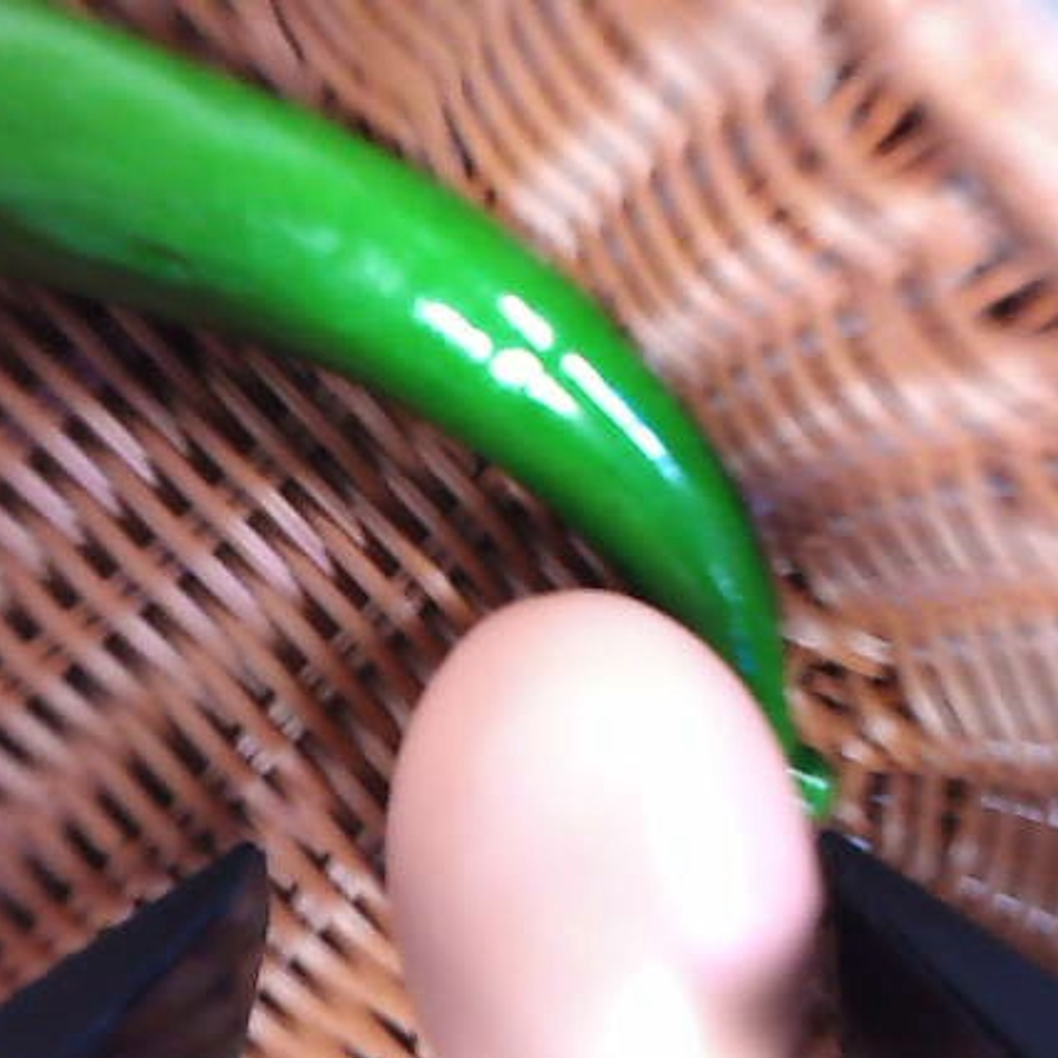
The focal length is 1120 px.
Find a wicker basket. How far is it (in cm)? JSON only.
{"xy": [103, 584], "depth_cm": 13.1}
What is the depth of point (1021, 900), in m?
0.136
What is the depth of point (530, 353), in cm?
11.2
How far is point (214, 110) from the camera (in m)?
0.101
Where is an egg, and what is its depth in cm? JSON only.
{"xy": [604, 887], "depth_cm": 10.2}
